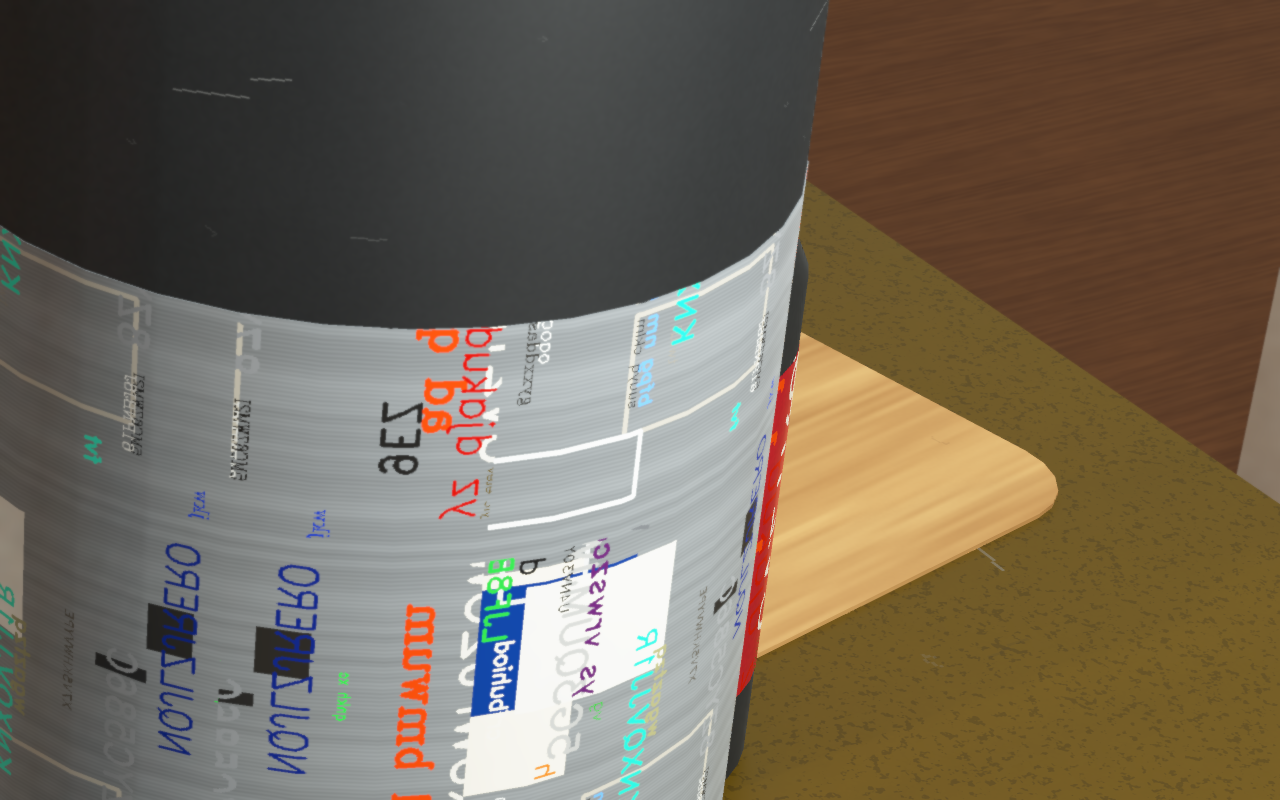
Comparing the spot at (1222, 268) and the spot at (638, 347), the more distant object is the spot at (1222, 268).
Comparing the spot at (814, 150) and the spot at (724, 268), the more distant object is the spot at (814, 150).
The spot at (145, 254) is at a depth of 32.0 centimeters.
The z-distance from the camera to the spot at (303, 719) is 34.0 centimeters.
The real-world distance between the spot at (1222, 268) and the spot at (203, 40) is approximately 198.1 centimeters.
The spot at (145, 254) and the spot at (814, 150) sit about 203.2 centimeters from each other.
